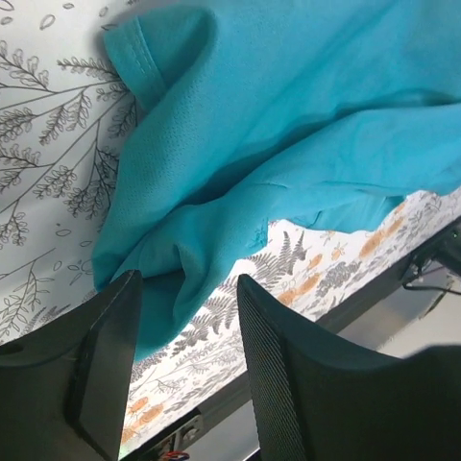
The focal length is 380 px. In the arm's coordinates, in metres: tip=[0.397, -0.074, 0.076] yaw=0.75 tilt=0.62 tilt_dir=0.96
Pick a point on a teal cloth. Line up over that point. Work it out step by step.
Teal cloth: at (308, 112)
Going straight down, the gripper lands at: (154, 243)
Offset right in the image ≈ 0.118 m
Offset up in the image ≈ 0.018 m
Image right, in the arm's axes = (cos(yaw), sin(yaw)) = (cos(0.75), sin(0.75)) = (0.732, 0.682)
Image up, in the arm's axes = (-sin(yaw), cos(yaw)) = (-0.682, 0.732)
Move = offset right · image right + offset up · image up = 0.118 · (0.732, 0.682) + 0.018 · (-0.682, 0.732) = (0.074, 0.094) m
New position = tip + move = (0.397, -0.074) + (0.074, 0.094) = (0.471, 0.020) m
Length of the move = √(0.074² + 0.094²) = 0.120 m
Already lined up (within 0.02 m)? 0.120 ≥ 0.02, so no
